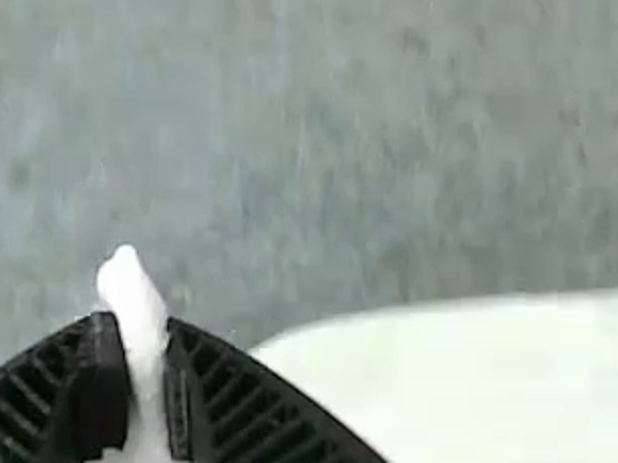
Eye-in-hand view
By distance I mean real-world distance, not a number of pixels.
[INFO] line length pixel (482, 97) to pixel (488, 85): 0.4 cm
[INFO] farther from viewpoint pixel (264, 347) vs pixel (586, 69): pixel (586, 69)
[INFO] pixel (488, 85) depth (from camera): 28.1 cm
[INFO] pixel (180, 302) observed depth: 24.6 cm
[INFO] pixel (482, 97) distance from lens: 27.9 cm
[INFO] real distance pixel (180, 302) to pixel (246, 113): 5.8 cm
